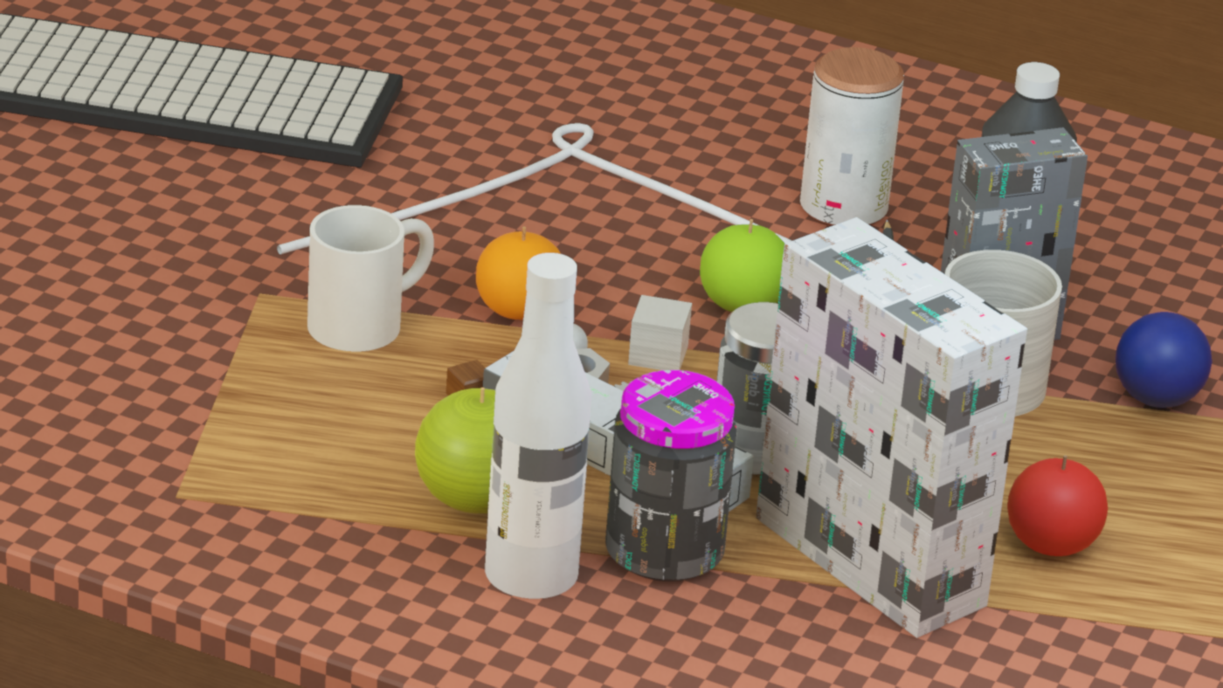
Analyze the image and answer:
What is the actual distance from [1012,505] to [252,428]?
20.19 inches

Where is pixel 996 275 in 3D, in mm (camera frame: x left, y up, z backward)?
(-269, 48, -2756)

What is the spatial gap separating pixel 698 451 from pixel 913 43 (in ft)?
9.147

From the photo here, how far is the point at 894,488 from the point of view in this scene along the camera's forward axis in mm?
2477

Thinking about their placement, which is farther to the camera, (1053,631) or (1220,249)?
(1220,249)

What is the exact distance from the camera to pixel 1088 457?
106.02 inches

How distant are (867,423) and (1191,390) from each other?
1.123 feet

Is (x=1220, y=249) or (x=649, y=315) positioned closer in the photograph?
(x=649, y=315)

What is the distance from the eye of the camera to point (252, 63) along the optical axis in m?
3.051

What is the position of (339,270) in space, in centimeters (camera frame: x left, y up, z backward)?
(18.7, 5.1, -271.1)

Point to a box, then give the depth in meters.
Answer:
[888,424], 2.462 meters

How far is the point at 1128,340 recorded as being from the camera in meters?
2.727

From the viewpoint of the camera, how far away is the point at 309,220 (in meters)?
2.891

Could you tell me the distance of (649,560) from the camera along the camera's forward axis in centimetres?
252.5

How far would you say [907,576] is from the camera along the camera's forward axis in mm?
2494

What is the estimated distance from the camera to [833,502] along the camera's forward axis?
253.2cm

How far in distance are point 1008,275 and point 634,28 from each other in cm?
53.6

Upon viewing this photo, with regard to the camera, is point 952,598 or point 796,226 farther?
point 796,226

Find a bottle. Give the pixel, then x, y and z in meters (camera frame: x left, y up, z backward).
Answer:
[540,443], at (0.044, -0.062, -2.451)
